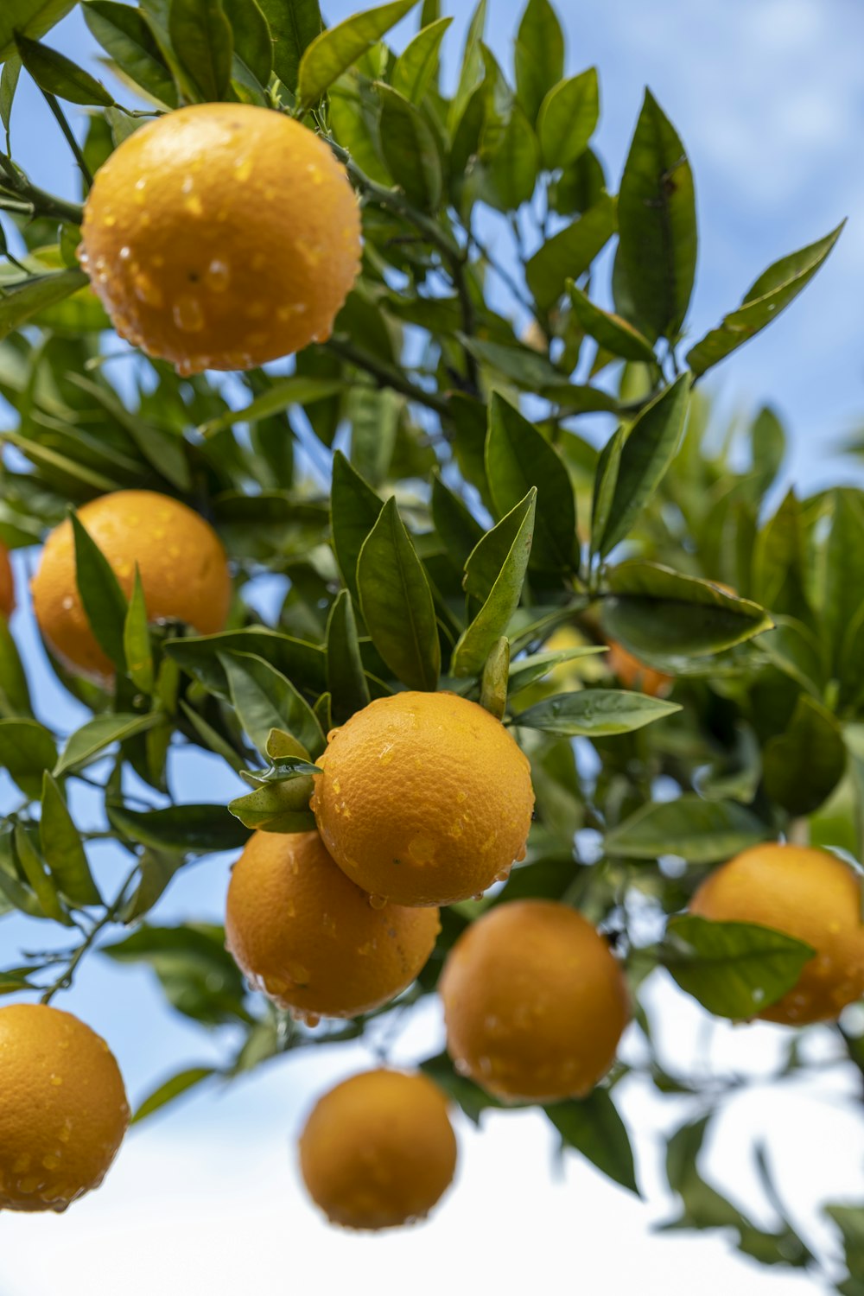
<question>how long is the green leaf seen at (x=657, y=223)
Reply in plain English.</question>
<answer>Roughly 3.1 inches at its longest.</answer>
<question>The green leaf seen at (x=657, y=223): how wide? Reply in plain English.</question>
<answer>It measures about 1.0 inches.</answer>
<question>The ripe orange seen at (x=222, y=236) less wide than 6 inches? Write 1 for yes and 0 for no.</question>
<answer>1</answer>
<question>Distance of the ripe orange seen at (x=222, y=236) relative to the green leaf seen at (x=657, y=223)? Reply in plain English.</question>
<answer>I'd say 7.4 inches.</answer>
